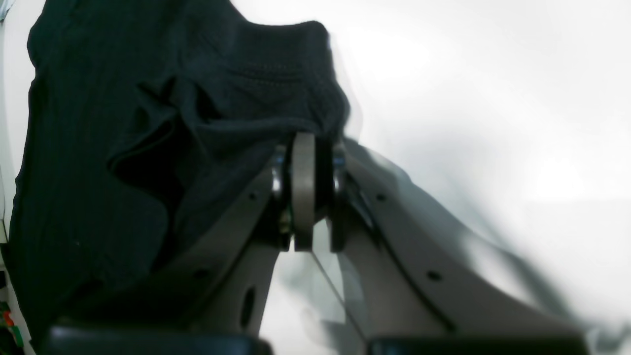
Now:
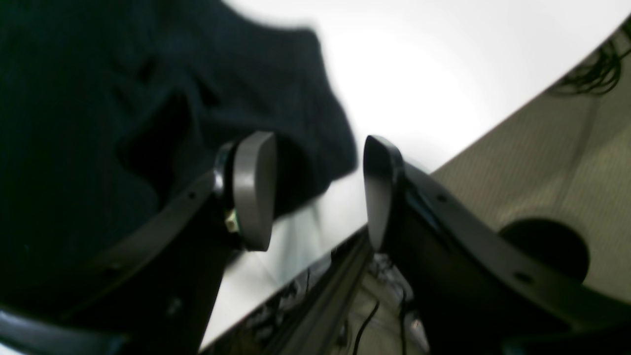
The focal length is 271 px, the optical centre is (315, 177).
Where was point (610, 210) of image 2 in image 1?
out of view
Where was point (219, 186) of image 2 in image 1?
on the gripper
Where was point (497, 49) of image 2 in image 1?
out of view
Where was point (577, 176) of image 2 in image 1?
out of view
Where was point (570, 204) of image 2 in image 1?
out of view
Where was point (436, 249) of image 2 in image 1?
on the gripper
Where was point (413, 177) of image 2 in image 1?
on the gripper
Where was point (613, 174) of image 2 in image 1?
out of view
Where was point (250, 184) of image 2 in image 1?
moved
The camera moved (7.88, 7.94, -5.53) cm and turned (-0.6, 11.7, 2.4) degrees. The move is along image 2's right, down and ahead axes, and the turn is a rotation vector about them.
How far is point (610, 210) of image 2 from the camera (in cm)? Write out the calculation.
Same point in image 1: out of view, so can't triangulate
Depth ≈ 64.6 cm
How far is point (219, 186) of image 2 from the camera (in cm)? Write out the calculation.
Same point in image 1: it moves with the camera, so can't triangulate
Depth ≈ 8.4 cm
